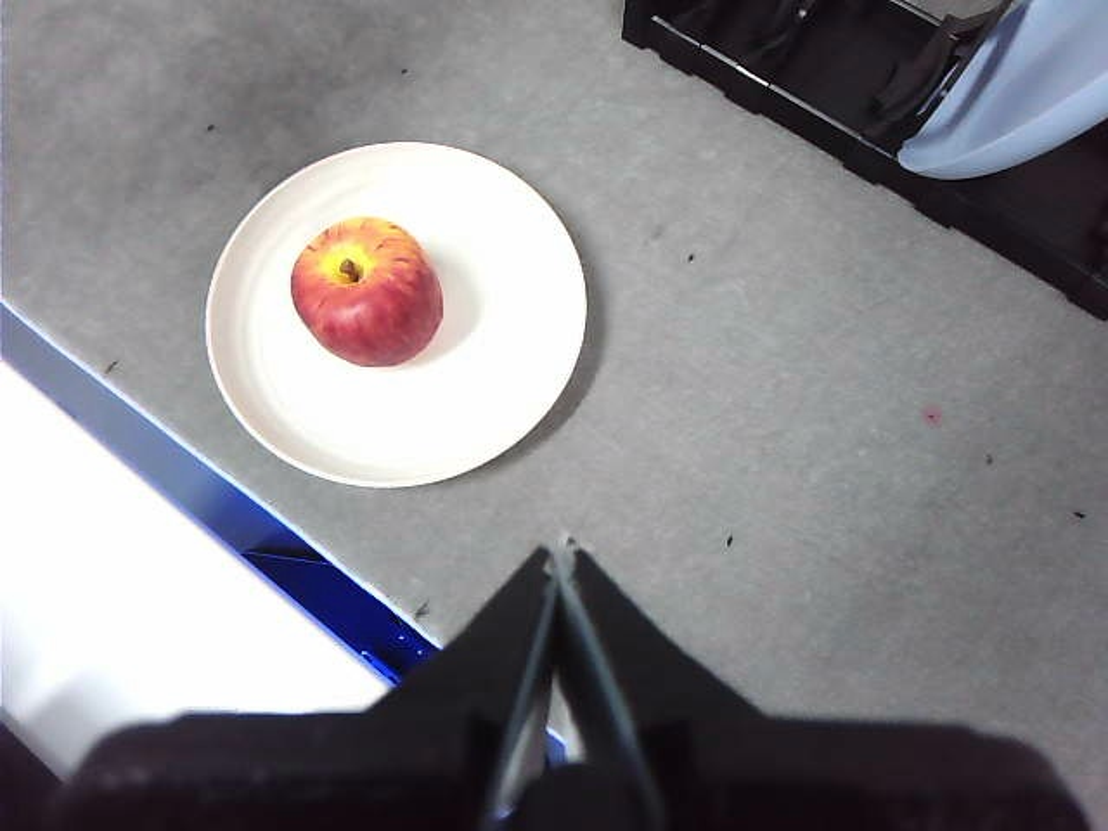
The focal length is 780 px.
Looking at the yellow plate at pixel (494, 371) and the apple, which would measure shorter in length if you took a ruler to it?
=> The apple.
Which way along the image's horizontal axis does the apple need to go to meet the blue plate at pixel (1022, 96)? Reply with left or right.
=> Right.
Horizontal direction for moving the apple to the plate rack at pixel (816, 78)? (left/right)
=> Right.
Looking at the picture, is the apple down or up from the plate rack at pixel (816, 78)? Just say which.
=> Down.
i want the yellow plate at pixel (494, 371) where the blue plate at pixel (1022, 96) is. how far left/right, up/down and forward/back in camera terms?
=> Right: 0.250 meters, up: 0.123 meters, back: 0.069 meters.
